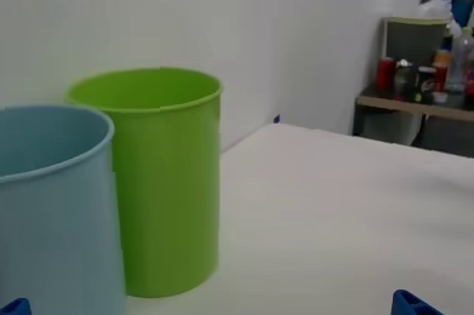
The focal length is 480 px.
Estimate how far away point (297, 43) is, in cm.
108.3
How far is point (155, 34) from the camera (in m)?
0.649
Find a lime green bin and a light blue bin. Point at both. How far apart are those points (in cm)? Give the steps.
Lime green bin: pixel (166, 141), depth ≈ 45.3 cm
Light blue bin: pixel (39, 205), depth ≈ 33.2 cm
Offset in the image plane ≈ 9.3 cm
Depth offset = 45.3 - 33.2 = 12.1 cm
Distance = sqrt(offset in the image plane^2 + depth offset^2) = sqrt(9.3^2 + 12.1^2) = 15.3 cm
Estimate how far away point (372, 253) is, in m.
0.605
